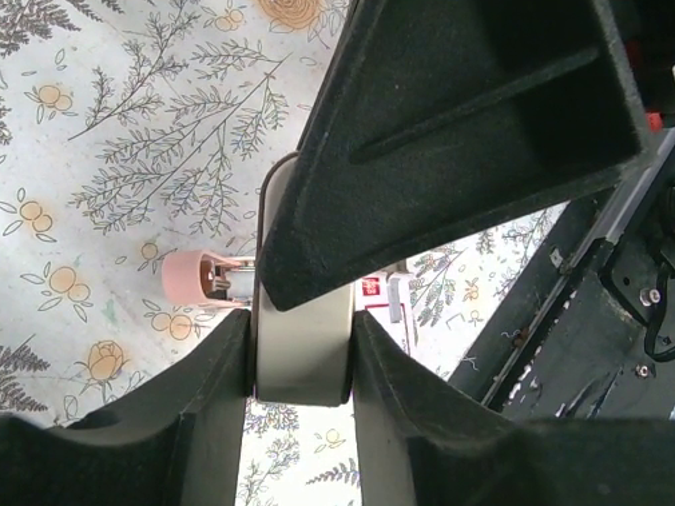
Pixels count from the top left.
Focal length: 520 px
the spot at pixel (389, 421) camera range = 73 millimeters
depth to the spot at pixel (221, 393) = 85 millimeters
the spot at pixel (587, 124) distance to camera = 103 millimeters
measured distance the spot at pixel (632, 318) to the spot at pixel (389, 421) = 373 millimeters
the spot at pixel (507, 159) depth from viewpoint = 107 millimeters
